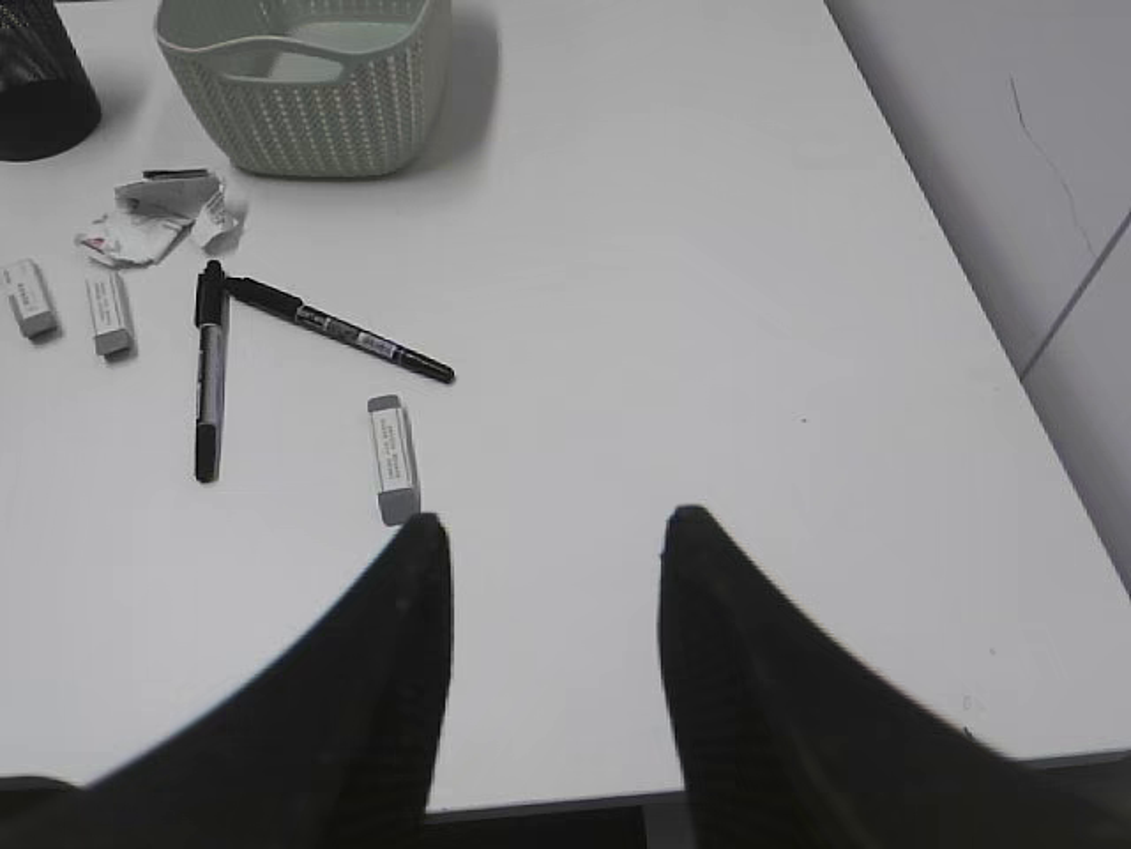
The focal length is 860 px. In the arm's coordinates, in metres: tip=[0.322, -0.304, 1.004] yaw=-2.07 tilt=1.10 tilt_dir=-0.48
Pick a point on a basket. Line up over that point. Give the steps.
Basket: at (304, 87)
Where the gripper would land: below the image
Gap right in the image ≈ -0.134 m
Gap up in the image ≈ 0.364 m
Image right, in the arm's axes = (cos(yaw), sin(yaw)) = (cos(-2.07), sin(-2.07)) = (-0.479, -0.878)
Image up, in the arm's axes = (-sin(yaw), cos(yaw)) = (0.878, -0.479)
Move = gap right · image right + gap up · image up = -0.134 · (-0.479, -0.878) + 0.364 · (0.878, -0.479) = (0.384, -0.057) m
Target = tip + move = (0.322, -0.304) + (0.384, -0.057) = (0.706, -0.361) m
Distance to move = √(0.384² + (-0.057)²) = 0.388 m
Already lined up (within 0.02 m)? 0.388 ≥ 0.02, so no
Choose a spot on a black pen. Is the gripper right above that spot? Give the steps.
Black pen: at (244, 290)
Where the gripper would land: below the image
Gap right in the image ≈ -0.170 m
Gap up in the image ≈ 0.280 m
Image right, in the arm's axes = (cos(yaw), sin(yaw)) = (cos(-2.07), sin(-2.07)) = (-0.479, -0.878)
Image up, in the arm's axes = (-sin(yaw), cos(yaw)) = (0.878, -0.479)
Move = gap right · image right + gap up · image up = -0.170 · (-0.479, -0.878) + 0.280 · (0.878, -0.479) = (0.327, 0.015) m
Target = tip + move = (0.322, -0.304) + (0.327, 0.015) = (0.649, -0.289) m
Distance to move = √(0.327² + 0.015²) = 0.327 m
Lined up (within 0.02 m)? 0.327 ≥ 0.02, so no
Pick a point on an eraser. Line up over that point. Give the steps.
Eraser: at (25, 287)
Where the gripper would land: below the image
Gap right in the image ≈ -0.282 m
Gap up in the image ≈ 0.280 m
Image right, in the arm's axes = (cos(yaw), sin(yaw)) = (cos(-2.07), sin(-2.07)) = (-0.479, -0.878)
Image up, in the arm's axes = (-sin(yaw), cos(yaw)) = (0.878, -0.479)
Move = gap right · image right + gap up · image up = -0.282 · (-0.479, -0.878) + 0.280 · (0.878, -0.479) = (0.381, 0.113) m
Target = tip + move = (0.322, -0.304) + (0.381, 0.113) = (0.703, -0.191) m
Distance to move = √(0.381² + 0.113²) = 0.397 m
Already lined up (within 0.02 m)? 0.397 ≥ 0.02, so no
